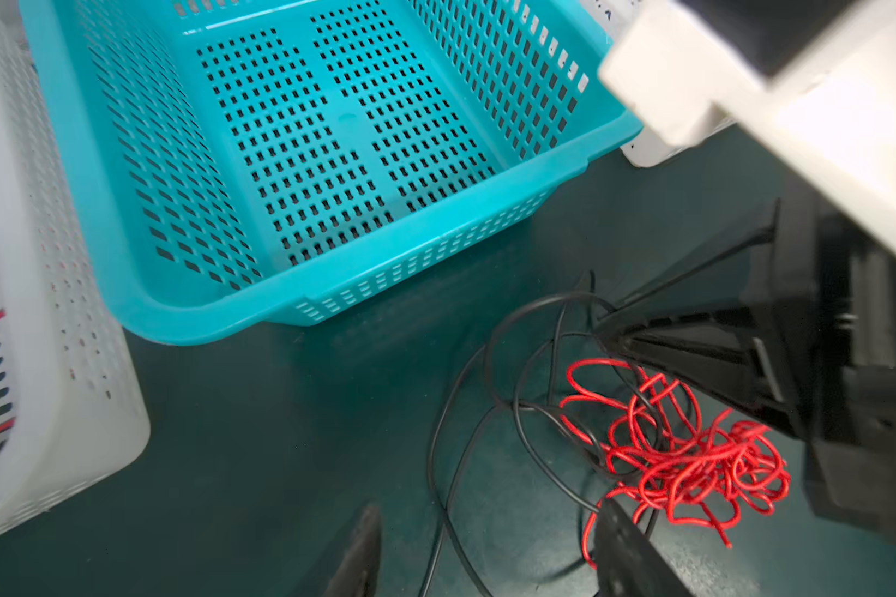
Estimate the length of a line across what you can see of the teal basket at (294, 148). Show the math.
True span: about 21.6 cm
Edge pixels: (66, 172), (581, 172)
Span in pixels = 581 - 66 = 515 px
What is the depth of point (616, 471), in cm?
22.6
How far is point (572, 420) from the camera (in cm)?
23.6
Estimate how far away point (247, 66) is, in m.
0.31
